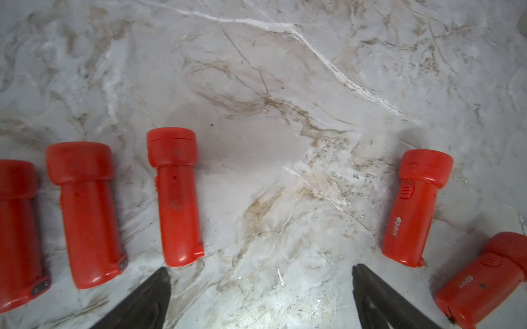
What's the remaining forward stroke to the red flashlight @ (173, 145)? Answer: around 98 millimetres
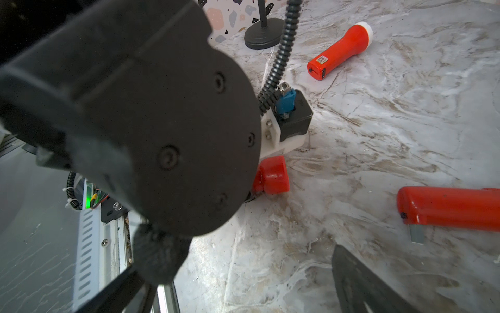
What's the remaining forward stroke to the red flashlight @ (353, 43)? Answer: around 310 millimetres
